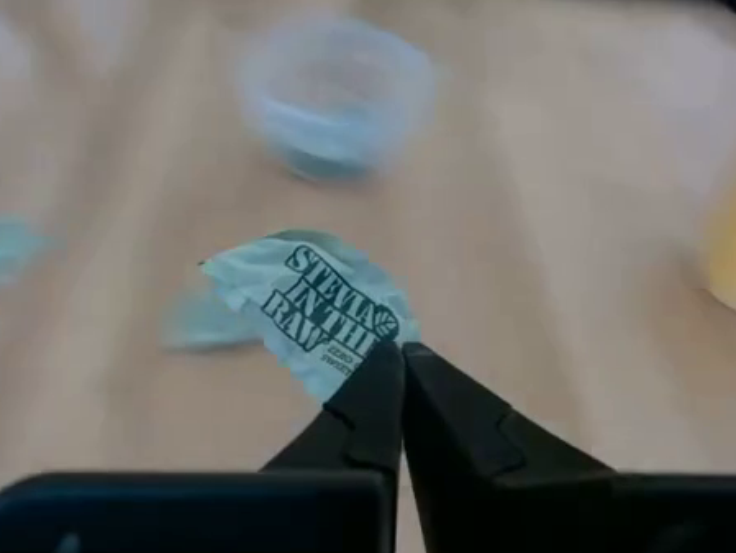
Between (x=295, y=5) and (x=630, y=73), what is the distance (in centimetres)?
28.0

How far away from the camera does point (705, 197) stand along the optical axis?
338 mm

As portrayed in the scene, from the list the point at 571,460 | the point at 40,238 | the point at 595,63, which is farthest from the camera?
the point at 595,63

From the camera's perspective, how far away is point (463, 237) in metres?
0.29

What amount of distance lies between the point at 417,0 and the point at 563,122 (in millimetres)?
194

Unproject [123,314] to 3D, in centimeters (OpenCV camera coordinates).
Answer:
(-10.8, 1.7, 23.0)

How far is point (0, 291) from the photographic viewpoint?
0.23 metres

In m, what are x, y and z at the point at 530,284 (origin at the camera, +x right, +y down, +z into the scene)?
(0.082, 0.004, 0.272)

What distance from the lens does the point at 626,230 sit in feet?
1.01

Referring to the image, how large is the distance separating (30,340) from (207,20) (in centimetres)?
29.5

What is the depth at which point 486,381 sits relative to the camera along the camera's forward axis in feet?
0.77

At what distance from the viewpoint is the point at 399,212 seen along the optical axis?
0.29 metres

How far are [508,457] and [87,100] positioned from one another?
348 mm

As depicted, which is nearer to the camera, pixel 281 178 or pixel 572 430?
pixel 572 430

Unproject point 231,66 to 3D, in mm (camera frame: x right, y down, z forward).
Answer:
(-96, -148, 366)

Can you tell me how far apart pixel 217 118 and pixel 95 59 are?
107mm

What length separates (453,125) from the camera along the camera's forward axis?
1.159 ft

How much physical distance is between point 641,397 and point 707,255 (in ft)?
0.33

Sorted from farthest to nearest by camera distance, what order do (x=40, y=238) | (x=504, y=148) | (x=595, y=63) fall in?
1. (x=595, y=63)
2. (x=504, y=148)
3. (x=40, y=238)

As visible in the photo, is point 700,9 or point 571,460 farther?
point 700,9

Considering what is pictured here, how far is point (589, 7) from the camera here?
1.672ft

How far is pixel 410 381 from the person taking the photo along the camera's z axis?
88 millimetres

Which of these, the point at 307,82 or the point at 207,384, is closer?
the point at 207,384
